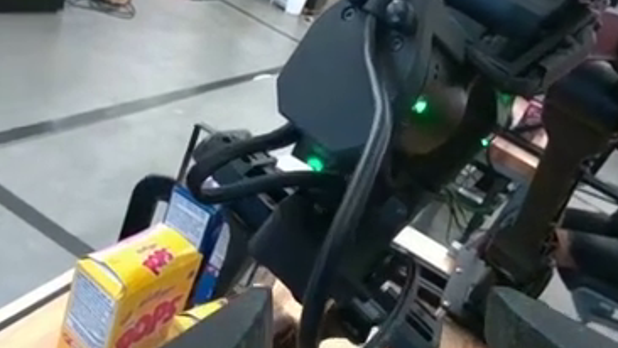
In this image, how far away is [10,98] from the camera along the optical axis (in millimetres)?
2439

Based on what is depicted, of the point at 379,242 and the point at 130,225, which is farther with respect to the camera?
the point at 130,225

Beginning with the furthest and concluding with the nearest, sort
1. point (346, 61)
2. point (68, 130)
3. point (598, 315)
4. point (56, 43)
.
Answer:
1. point (56, 43)
2. point (68, 130)
3. point (598, 315)
4. point (346, 61)

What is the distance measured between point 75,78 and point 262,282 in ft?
8.806

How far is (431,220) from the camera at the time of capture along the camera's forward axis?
2685mm

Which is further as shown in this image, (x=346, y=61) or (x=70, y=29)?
(x=70, y=29)

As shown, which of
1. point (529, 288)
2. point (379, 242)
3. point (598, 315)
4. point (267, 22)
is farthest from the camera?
point (267, 22)

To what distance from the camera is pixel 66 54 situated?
9.994ft

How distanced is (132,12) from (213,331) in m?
4.302

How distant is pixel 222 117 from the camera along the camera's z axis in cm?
312.4

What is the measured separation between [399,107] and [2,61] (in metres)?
2.930

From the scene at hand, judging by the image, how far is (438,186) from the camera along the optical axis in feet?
0.982

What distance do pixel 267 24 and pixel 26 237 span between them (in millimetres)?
3855

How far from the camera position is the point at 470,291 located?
0.743 meters

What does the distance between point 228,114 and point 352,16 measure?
9.929 ft

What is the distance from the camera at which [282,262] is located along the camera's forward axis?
10.27 inches

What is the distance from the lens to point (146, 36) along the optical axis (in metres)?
3.740

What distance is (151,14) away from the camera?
4152 mm

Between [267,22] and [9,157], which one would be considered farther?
[267,22]

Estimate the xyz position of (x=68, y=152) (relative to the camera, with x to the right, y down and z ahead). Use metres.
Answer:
(-0.963, -0.080, 2.254)

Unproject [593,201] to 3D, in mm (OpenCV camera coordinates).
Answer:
(1033, 101, 1922)

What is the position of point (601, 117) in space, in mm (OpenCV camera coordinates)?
(256, -49, 467)

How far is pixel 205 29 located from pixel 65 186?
256.7cm
